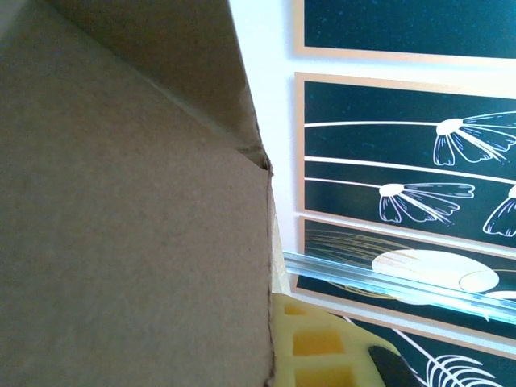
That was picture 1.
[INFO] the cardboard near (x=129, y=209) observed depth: 0.065m
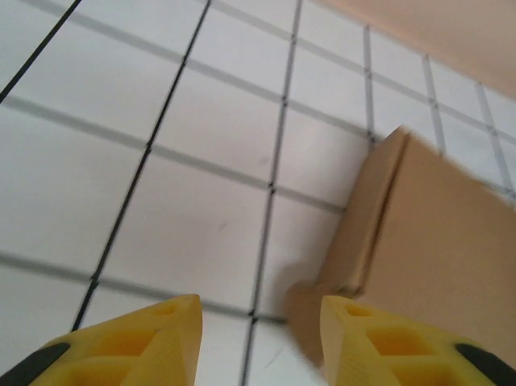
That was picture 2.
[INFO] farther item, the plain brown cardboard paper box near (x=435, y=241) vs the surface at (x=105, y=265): The plain brown cardboard paper box near (x=435, y=241)
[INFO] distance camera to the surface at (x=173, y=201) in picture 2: 0.224m
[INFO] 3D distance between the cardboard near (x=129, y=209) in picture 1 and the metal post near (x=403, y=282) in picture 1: 0.842m
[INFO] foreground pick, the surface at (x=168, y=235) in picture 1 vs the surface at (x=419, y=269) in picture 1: The surface at (x=168, y=235) in picture 1
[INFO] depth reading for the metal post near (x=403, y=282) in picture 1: 0.781m
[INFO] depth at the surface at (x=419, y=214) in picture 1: 0.525m
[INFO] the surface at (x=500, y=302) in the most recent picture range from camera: 0.218m
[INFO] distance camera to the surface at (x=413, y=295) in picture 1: 0.776m
